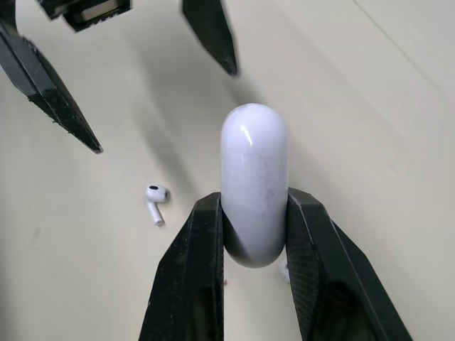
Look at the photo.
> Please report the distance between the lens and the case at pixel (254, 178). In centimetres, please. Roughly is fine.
roughly 8 centimetres
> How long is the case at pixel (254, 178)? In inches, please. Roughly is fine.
roughly 2 inches
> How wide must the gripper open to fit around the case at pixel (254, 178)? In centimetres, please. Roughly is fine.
roughly 2 centimetres
